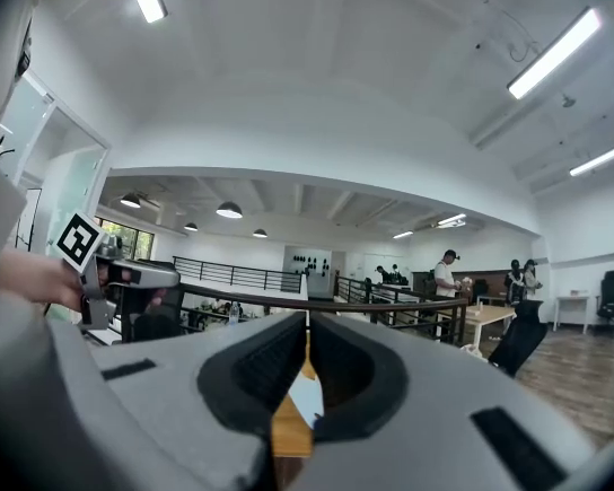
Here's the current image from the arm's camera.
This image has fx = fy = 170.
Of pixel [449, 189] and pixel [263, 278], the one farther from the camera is pixel [263, 278].
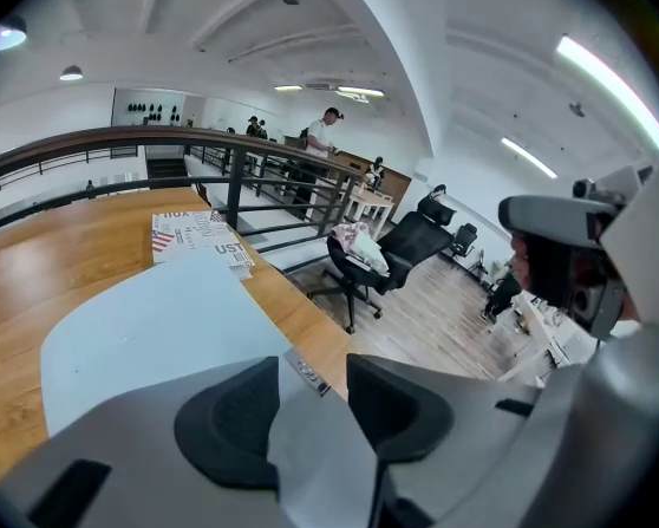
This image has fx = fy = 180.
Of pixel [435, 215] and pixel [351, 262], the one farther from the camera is pixel [435, 215].
